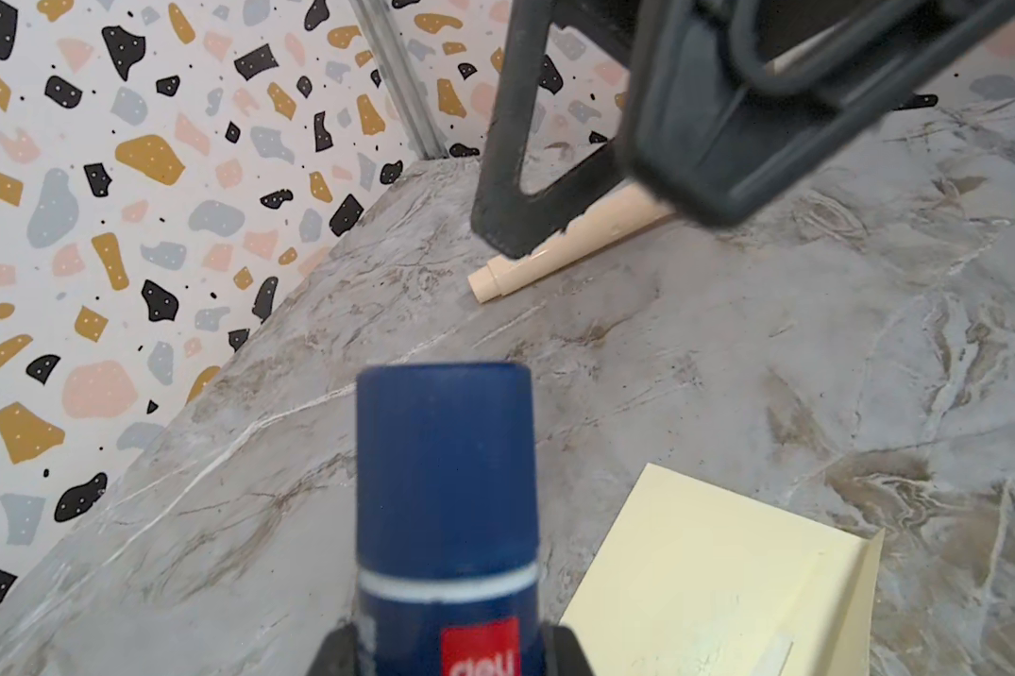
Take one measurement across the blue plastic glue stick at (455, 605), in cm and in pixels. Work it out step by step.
True size ~ 2.2 cm
Edge pixels: (358, 609), (537, 603)
Apparent size = sqrt((537 - 358)**2 + (609 - 603)**2) = 179 px
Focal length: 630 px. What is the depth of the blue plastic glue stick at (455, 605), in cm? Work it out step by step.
Distance from the camera = focal length * true size / apparent size = 630 * 2.2 / 179 = 7.7 cm
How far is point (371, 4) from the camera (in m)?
0.763
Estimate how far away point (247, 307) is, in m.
0.691
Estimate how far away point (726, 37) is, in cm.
6.5
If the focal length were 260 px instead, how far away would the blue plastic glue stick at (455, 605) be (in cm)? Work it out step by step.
Distance from the camera = focal length * true size / apparent size = 260 * 2.2 / 179 = 3.2 cm
